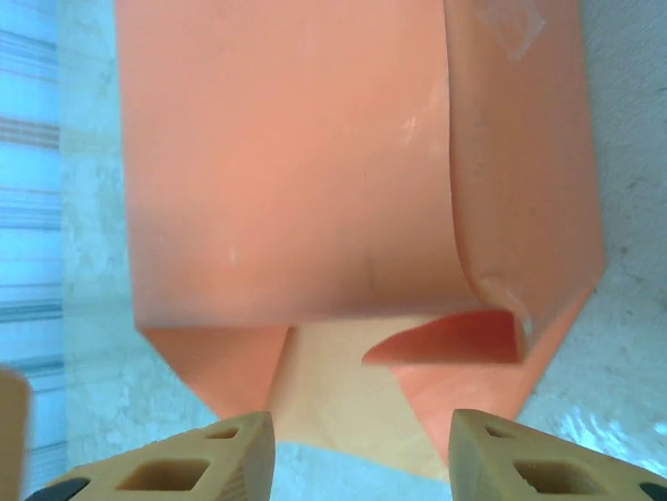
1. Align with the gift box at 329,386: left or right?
left
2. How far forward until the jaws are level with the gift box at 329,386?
0.084 metres
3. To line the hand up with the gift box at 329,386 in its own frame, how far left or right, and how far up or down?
left 0.015 metres, then down 0.062 metres
